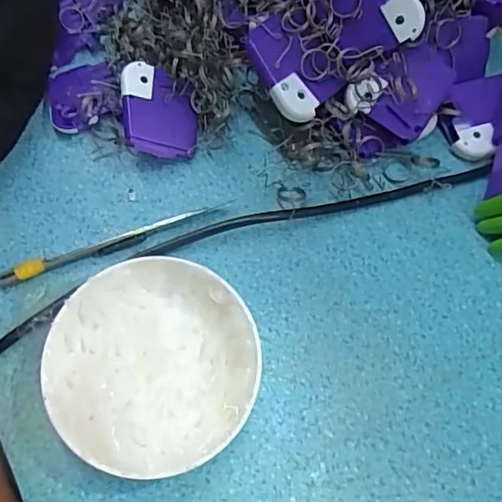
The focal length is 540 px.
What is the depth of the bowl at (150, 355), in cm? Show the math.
Edges: (148, 256), (148, 481)
Physical size ≈ 11.6 cm
Apparent size = 481 - 256 = 225 px
Distance = focal length * physical size / apparent size = 540 * 11.6 / 225 = 27.8 cm
